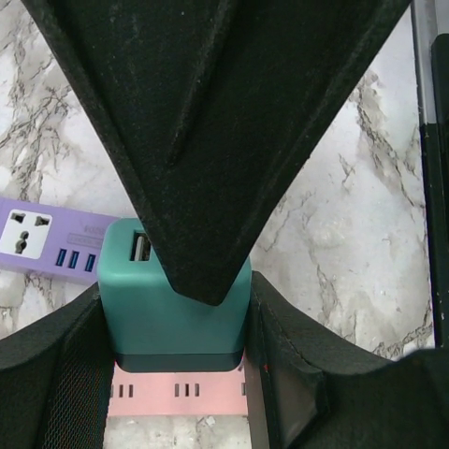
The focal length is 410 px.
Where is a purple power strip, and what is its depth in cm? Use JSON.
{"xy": [28, 238], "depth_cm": 29.1}
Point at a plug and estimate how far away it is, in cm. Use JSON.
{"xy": [174, 334], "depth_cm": 11.2}
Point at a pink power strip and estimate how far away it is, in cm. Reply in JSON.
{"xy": [152, 393], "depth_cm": 25.5}
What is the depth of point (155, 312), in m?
0.11
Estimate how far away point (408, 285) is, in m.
0.29
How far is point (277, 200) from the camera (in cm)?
8.4
